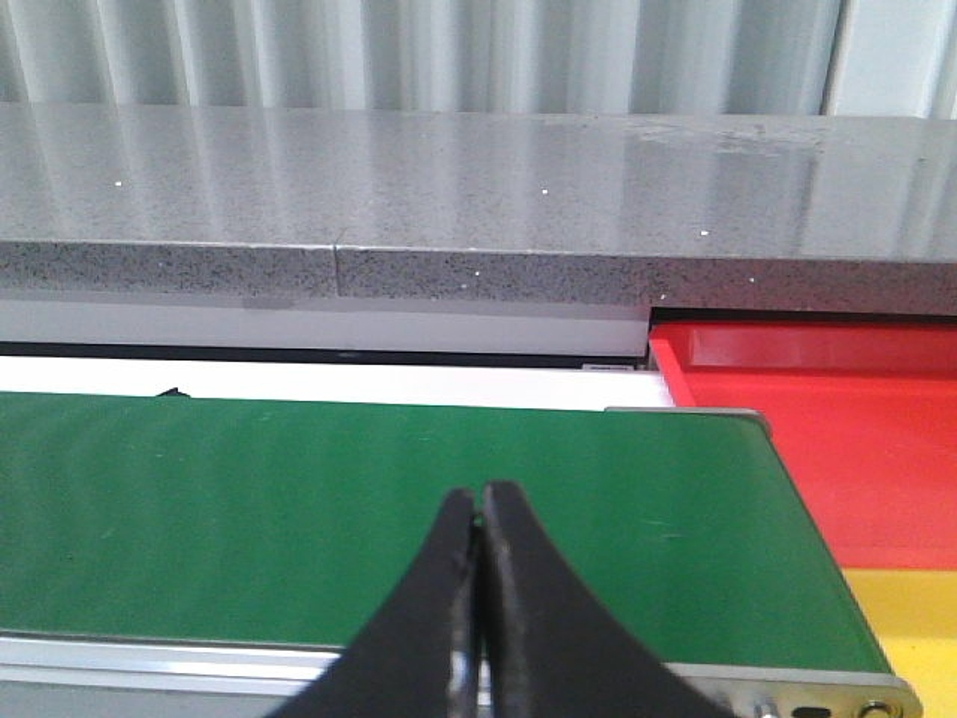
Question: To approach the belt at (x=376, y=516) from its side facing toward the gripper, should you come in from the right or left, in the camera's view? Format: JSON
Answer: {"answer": "right"}

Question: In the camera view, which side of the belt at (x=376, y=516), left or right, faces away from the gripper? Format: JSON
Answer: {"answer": "left"}

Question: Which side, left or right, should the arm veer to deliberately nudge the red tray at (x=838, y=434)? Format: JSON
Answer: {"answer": "right"}

